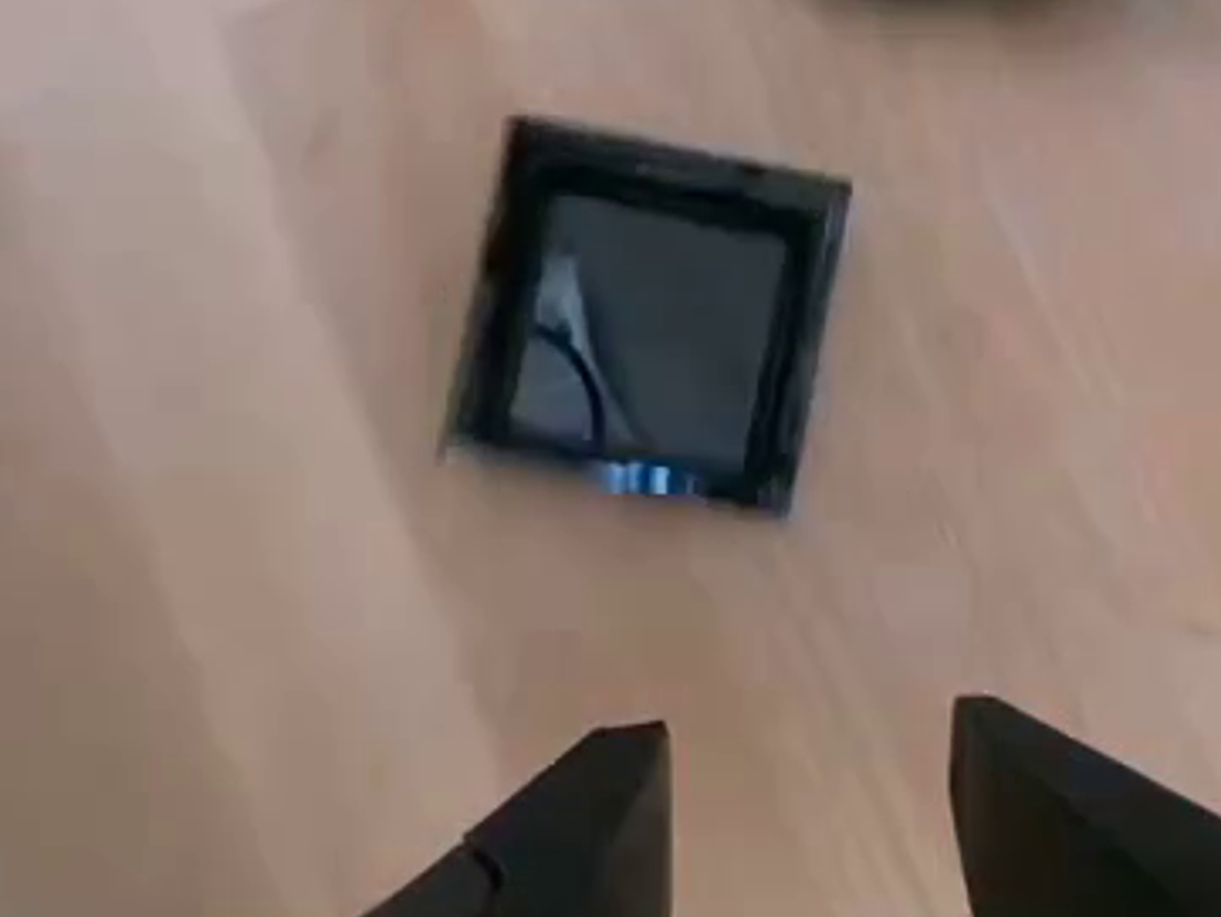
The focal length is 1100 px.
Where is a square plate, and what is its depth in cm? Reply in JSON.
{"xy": [647, 319], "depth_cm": 20.6}
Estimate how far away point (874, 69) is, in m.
0.22
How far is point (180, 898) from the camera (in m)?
0.20
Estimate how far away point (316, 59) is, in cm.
21.4
